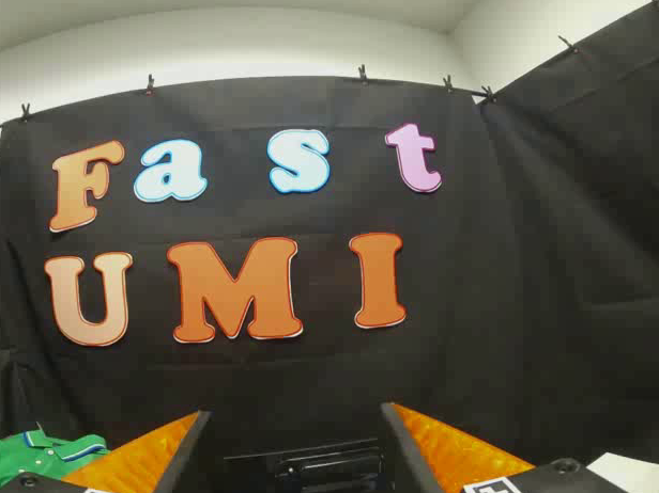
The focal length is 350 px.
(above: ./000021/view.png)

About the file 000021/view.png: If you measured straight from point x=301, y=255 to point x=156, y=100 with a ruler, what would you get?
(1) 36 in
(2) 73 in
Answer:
1
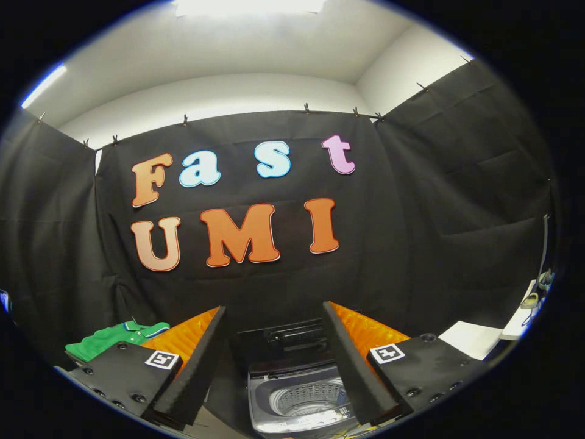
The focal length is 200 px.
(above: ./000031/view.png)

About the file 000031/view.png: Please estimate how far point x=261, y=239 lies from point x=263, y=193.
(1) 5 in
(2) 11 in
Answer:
2
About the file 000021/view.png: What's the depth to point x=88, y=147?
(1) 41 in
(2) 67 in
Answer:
1
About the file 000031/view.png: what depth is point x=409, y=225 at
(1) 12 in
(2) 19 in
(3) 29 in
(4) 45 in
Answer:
4
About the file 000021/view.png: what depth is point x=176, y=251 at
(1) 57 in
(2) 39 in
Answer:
2
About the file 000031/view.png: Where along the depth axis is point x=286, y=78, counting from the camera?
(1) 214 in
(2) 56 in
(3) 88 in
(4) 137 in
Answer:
2
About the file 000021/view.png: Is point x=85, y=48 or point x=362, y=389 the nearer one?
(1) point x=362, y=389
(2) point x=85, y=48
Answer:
1
